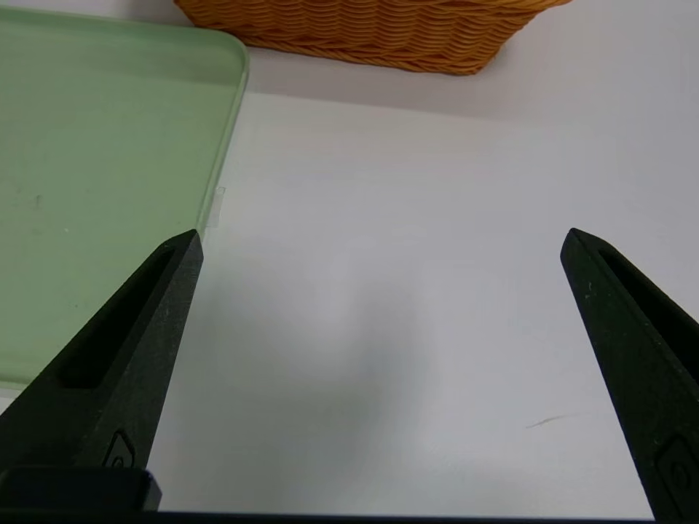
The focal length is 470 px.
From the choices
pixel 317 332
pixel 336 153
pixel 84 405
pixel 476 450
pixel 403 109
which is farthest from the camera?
pixel 403 109

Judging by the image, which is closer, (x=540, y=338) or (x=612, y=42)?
(x=540, y=338)

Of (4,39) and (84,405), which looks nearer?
(84,405)

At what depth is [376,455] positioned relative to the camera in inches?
9.06

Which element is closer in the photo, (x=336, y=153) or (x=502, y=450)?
(x=502, y=450)

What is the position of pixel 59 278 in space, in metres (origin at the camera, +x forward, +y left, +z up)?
(0.262, 0.164, -0.009)

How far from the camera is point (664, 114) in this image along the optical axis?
351mm

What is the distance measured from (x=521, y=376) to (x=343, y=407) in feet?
0.318

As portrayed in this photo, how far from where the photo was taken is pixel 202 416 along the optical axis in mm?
234

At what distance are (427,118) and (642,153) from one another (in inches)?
5.96

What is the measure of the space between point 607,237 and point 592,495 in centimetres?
15.2

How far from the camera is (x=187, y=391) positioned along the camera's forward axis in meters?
0.239

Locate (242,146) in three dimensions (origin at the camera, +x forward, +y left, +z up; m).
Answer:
(0.314, 0.071, 0.077)

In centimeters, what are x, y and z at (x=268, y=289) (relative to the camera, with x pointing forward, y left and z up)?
(26.8, 4.6, -1.5)

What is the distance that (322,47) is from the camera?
34.5 cm

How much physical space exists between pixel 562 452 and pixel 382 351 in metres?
0.102

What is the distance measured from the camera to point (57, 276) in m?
0.262

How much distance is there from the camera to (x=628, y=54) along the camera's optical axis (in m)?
0.379

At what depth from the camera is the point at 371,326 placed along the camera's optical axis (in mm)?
261

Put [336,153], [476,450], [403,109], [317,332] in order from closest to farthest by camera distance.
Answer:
[476,450]
[317,332]
[336,153]
[403,109]

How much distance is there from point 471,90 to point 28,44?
1.081 ft

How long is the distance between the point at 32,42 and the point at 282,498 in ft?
1.191

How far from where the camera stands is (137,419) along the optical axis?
0.262ft
